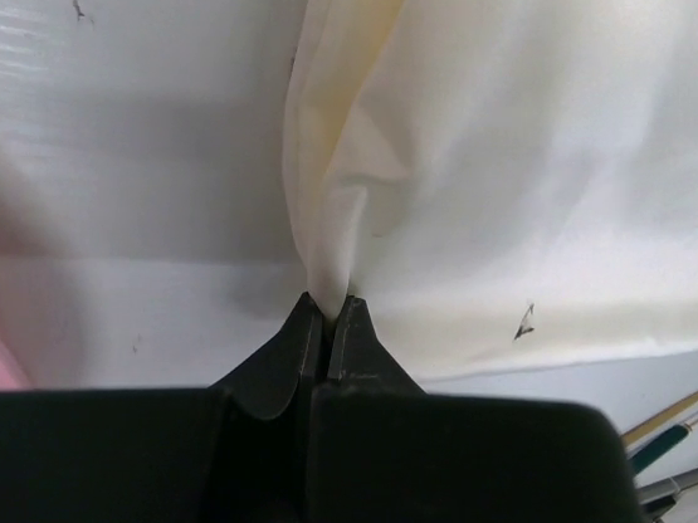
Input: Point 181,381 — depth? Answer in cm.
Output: 16.7cm
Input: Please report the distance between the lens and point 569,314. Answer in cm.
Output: 22.5cm
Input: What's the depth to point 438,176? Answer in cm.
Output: 14.6cm
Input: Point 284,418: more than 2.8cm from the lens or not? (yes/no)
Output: yes
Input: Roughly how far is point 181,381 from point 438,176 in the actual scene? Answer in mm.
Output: 108mm
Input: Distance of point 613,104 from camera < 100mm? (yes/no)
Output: no
